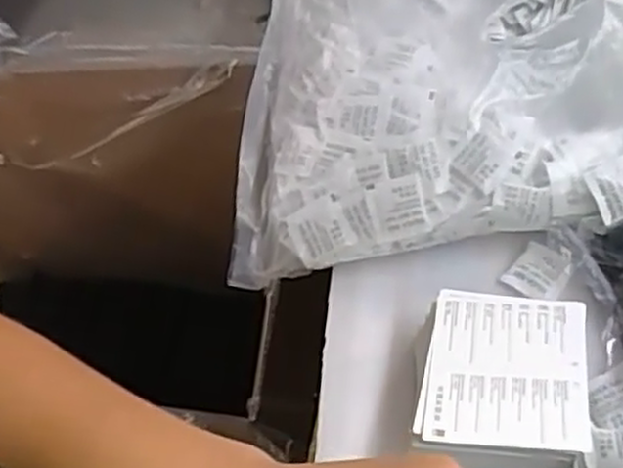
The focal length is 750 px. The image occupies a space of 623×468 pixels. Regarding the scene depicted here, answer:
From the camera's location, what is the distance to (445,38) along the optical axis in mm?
566

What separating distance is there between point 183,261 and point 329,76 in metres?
0.673

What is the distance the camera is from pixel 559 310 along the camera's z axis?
44.4cm

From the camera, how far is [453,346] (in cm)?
44.4

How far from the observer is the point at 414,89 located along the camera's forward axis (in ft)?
1.744

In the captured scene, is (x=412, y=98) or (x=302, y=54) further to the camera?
(x=302, y=54)

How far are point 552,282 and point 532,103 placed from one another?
0.126 m

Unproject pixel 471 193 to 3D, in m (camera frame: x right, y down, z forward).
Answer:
(0.109, -0.028, 0.498)

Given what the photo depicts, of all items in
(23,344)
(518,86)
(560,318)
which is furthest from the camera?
(518,86)

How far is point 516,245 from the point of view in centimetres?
52.5

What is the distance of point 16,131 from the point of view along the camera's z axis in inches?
40.03

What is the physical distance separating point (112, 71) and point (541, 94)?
0.645 m

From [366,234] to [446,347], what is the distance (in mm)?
107

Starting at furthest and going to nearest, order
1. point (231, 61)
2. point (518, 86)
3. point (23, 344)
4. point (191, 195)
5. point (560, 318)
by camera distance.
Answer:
1. point (191, 195)
2. point (231, 61)
3. point (518, 86)
4. point (560, 318)
5. point (23, 344)

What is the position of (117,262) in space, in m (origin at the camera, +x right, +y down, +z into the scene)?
(-0.285, 0.044, 1.197)

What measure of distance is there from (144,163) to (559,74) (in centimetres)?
69.9

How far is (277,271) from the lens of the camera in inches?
21.85

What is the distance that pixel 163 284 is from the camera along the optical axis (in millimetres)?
1205

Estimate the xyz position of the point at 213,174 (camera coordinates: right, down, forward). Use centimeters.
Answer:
(-13.2, -8.3, 109.2)

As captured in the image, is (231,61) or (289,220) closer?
(289,220)

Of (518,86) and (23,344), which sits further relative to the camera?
(518,86)

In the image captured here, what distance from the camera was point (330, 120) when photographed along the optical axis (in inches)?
21.80

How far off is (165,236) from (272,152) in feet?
2.037
